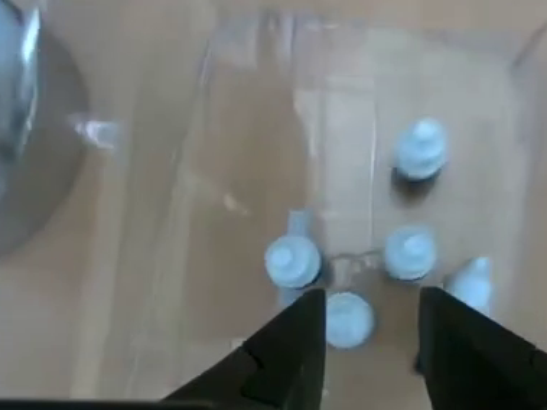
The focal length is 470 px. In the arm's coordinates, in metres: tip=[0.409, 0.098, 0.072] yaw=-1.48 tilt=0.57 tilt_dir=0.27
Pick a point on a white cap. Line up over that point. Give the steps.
White cap: pixel (345, 322)
Spot straight below the gripper: (379, 313)
Error right in the image ~ -0.010 m
Error up in the image ~ -0.004 m
Image right, in the arm's axes = (cos(yaw), sin(yaw)) = (cos(-1.48), sin(-1.48)) = (0.091, -0.996)
Image up, in the arm's axes = (-sin(yaw), cos(yaw)) = (0.996, 0.091)
Move = error right * image right + error up * image up = -0.010 * (0.091, -0.996) + (-0.004) * (0.996, 0.091) = (-0.005, 0.010) m
New position = tip + move = (0.409, 0.098) + (-0.005, 0.010) = (0.404, 0.108) m
Distance to move = sqrt((-0.005)**2 + 0.010**2) = 0.011 m
Lined up before moving (within 0.02 m)? 0.011 < 0.02, so yes
